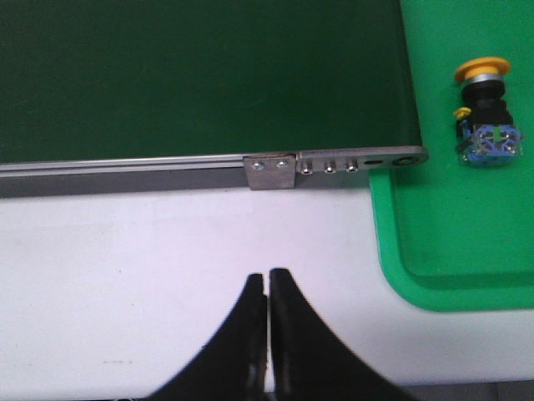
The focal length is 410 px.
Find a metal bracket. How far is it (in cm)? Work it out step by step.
Position in the image: (268, 171)
Opposite edges: (246, 173), (295, 171)
Apparent span = √((295 − 246)² + (173 − 171)²) = 49 px
Actual span ≈ 3.2 cm
Depth = focal length × actual span / apparent span = 410 × 3.2 / 49 = 26.8 cm
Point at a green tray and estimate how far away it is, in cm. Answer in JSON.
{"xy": [455, 223], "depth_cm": 30.3}
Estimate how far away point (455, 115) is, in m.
0.303
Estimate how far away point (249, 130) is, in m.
0.254
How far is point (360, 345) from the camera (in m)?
0.283
